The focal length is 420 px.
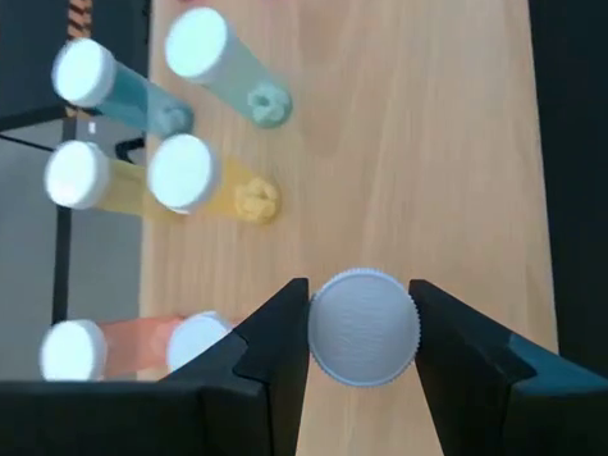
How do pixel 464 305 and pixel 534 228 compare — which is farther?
pixel 534 228

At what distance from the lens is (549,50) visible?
0.191m

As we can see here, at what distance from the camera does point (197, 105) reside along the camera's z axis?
22.4 centimetres

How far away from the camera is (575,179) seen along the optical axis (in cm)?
17.9

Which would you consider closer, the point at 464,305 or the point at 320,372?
the point at 464,305

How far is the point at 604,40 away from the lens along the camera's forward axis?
0.607 feet

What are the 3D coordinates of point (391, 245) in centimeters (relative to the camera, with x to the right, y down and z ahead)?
(3.8, 0.7, 17.7)

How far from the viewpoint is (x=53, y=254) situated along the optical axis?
153.4 cm

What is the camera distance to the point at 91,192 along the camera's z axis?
16.6cm

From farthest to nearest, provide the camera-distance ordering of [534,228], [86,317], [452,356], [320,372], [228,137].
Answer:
[86,317] → [228,137] → [320,372] → [534,228] → [452,356]

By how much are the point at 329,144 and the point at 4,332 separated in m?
1.836

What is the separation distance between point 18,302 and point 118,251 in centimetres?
49.8

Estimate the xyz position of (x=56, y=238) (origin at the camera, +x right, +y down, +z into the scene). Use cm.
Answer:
(-89.3, 4.0, 153.7)

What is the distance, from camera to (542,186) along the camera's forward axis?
0.520 ft

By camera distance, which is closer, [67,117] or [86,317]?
[86,317]

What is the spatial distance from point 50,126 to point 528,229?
1847 millimetres

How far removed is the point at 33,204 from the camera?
160.7 cm

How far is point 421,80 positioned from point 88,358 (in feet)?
0.573

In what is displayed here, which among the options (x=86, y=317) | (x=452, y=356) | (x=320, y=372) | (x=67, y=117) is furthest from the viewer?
(x=67, y=117)

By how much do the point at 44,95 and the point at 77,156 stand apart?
5.874ft

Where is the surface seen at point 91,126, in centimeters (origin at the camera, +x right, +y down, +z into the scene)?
(-77.2, -37.1, 154.3)

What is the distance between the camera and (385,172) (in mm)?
182

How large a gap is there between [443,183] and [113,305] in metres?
1.434
